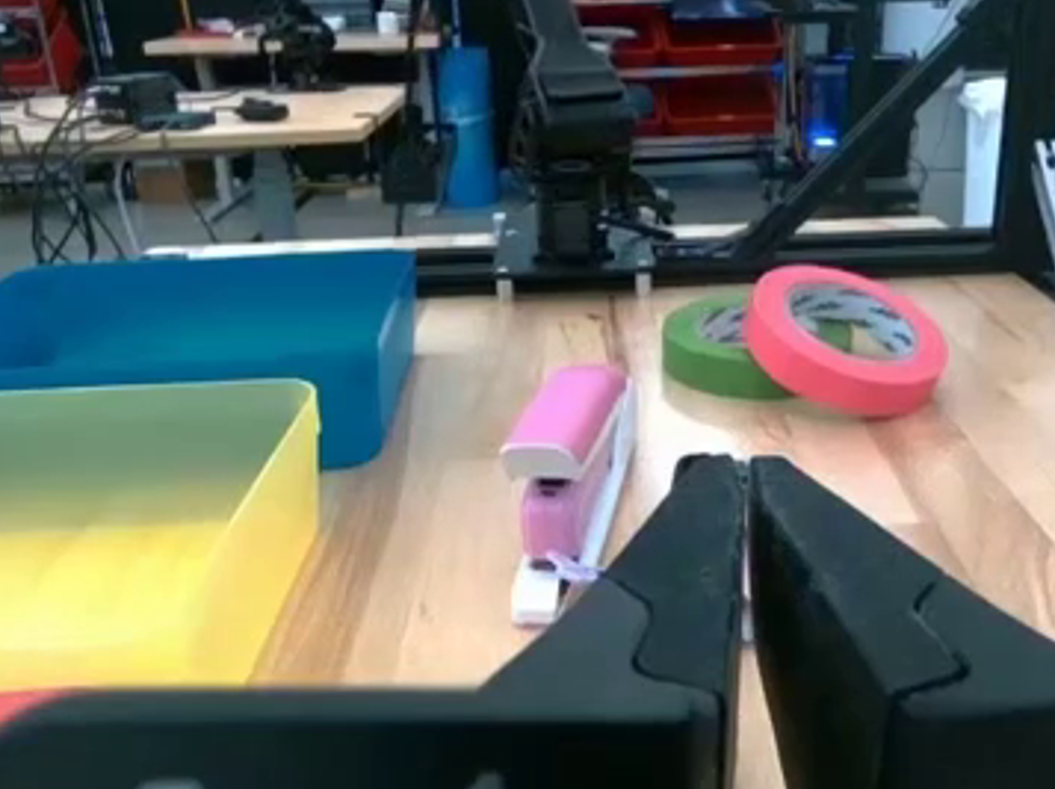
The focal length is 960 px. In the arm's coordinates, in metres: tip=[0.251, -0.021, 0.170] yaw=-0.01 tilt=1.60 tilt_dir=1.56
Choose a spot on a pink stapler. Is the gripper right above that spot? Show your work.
Pink stapler: at (571, 438)
Going straight down, the gripper lands: below the image
Offset right in the image ≈ -0.044 m
Offset up in the image ≈ 0.221 m
Image right, in the arm's axes = (cos(yaw), sin(yaw)) = (cos(-0.01), sin(-0.01)) = (1.000, -0.010)
Image up, in the arm's axes = (-sin(yaw), cos(yaw)) = (0.010, 1.000)
Move = offset right * image right + offset up * image up = -0.044 * (1.000, -0.010) + 0.221 * (0.010, 1.000) = (-0.042, 0.221) m
Goal = tip + move = (0.251, -0.021) + (-0.042, 0.221) = (0.209, 0.200) m
Length of the move = sqrt((-0.042)^2 + 0.221^2) = 0.225 m
Lined up (within 0.02 m)? 0.225 >= 0.02, so no
